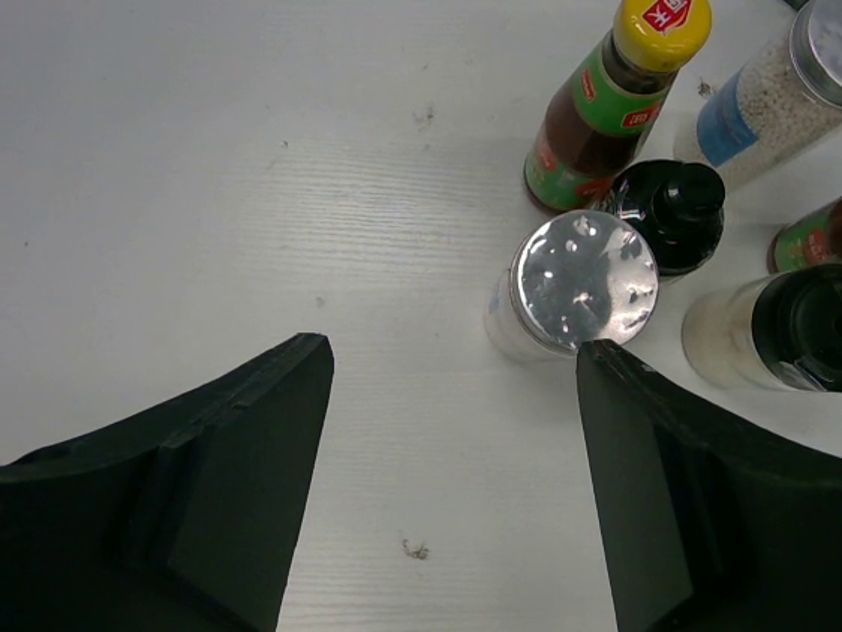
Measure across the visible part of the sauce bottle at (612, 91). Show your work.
Real size ≈ 3.9 cm
Opposite edges: (578, 69), (655, 118)
Apparent size = √((655 - 578)² + (118 - 69)²) = 91 px
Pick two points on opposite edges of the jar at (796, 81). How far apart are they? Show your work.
Real size ≈ 5.1 cm
Opposite edges: (768, 43), (833, 130)
Apparent size = √((833 - 768)² + (130 - 43)²) = 109 px
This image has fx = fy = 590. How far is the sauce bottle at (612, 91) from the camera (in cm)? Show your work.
Distance from the camera = focal length × real size / apparent size = 590 × 3.9 / 91 = 25.3 cm
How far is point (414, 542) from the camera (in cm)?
34.7
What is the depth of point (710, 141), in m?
0.344
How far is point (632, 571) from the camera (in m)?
0.104
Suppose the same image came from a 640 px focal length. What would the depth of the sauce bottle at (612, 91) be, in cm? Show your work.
Distance from the camera = focal length × real size / apparent size = 640 × 3.9 / 91 = 27.4 cm
